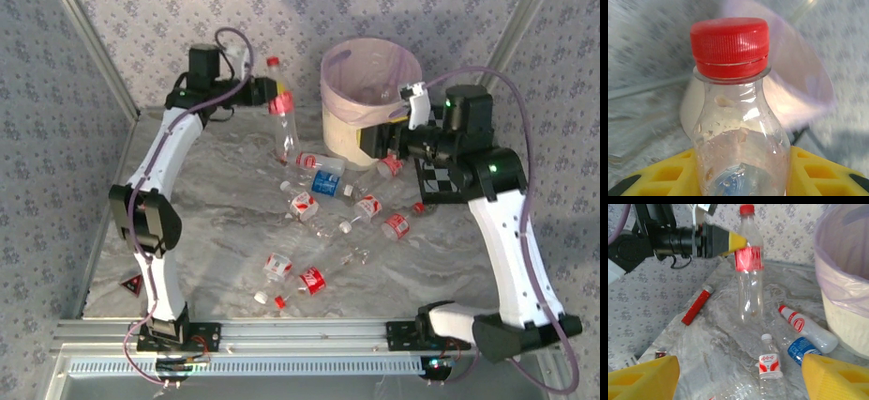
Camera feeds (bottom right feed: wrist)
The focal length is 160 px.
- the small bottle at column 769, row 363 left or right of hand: right
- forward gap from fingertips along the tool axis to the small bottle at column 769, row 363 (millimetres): 245
